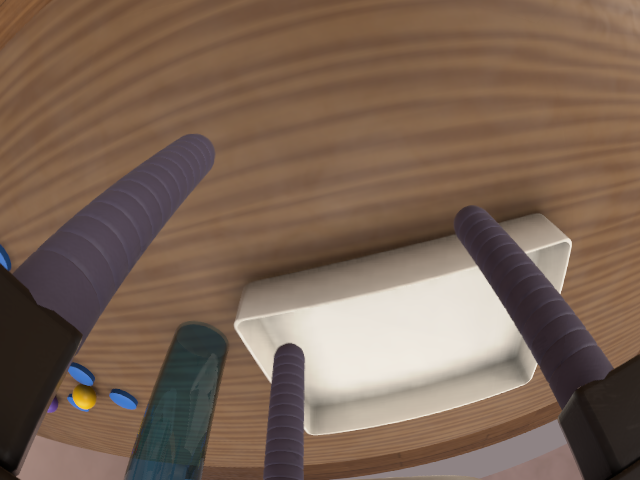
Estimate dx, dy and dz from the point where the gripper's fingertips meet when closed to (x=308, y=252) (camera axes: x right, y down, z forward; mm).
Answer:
(-9, 5, 100)

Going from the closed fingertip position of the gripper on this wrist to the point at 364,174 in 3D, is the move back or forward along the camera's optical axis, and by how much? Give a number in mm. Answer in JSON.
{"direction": "forward", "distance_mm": 68}

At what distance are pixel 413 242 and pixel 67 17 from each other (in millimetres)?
312

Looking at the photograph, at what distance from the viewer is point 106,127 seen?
184 mm

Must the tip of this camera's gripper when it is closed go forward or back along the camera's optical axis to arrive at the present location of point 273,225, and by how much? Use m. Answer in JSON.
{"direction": "forward", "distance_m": 0.087}

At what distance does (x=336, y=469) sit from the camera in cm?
234.1

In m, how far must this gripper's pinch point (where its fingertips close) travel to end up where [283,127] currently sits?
0.09

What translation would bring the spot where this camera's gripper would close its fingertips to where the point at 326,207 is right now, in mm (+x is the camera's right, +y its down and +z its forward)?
(4, -27, 81)

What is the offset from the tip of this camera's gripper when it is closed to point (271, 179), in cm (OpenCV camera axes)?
(-3.3, -4.5, 6.9)

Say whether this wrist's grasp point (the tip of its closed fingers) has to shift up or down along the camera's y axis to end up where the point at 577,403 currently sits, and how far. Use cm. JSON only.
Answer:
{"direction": "down", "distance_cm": 3.1}

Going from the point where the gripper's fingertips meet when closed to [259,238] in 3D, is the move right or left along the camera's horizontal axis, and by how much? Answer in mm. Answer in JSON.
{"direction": "left", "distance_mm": 45}

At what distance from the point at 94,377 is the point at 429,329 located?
0.44 meters

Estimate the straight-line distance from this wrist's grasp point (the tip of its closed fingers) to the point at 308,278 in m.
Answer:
0.10

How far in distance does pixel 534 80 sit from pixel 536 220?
0.11 metres

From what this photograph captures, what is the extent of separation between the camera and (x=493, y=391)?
0.961 feet

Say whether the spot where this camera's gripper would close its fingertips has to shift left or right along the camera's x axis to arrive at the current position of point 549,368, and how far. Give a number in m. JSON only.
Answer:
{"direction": "right", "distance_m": 0.057}

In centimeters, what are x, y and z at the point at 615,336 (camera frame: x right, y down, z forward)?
(46.3, 15.1, 33.5)

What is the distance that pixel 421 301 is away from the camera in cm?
26.5

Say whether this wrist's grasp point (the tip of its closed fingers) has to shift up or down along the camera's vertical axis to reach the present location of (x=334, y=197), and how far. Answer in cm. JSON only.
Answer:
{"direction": "up", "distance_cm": 3.4}

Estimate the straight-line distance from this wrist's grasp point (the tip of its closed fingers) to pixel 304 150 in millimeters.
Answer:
87
